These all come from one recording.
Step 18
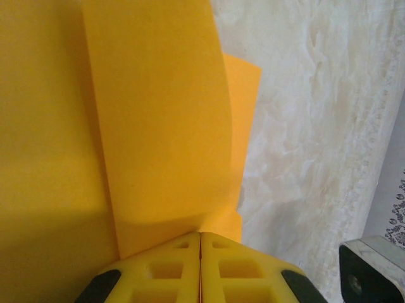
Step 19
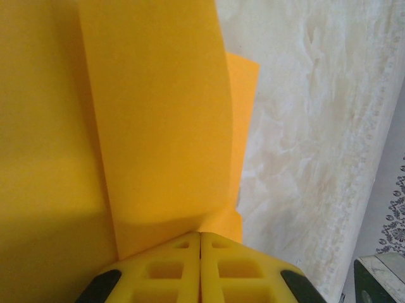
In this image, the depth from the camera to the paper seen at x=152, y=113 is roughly 6 centimetres.
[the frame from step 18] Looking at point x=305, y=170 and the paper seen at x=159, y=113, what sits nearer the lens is the paper seen at x=159, y=113.
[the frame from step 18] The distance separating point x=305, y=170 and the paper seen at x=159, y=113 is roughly 14 centimetres.
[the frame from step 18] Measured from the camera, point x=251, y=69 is 10 centimetres away.
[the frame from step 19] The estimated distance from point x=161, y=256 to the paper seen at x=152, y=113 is 4 centimetres.
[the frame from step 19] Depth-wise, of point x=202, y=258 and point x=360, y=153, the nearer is point x=202, y=258.
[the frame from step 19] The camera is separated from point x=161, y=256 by 7 centimetres.
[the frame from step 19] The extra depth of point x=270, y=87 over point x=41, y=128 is 6 centimetres.
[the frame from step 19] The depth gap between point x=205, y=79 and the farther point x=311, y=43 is 6 centimetres.
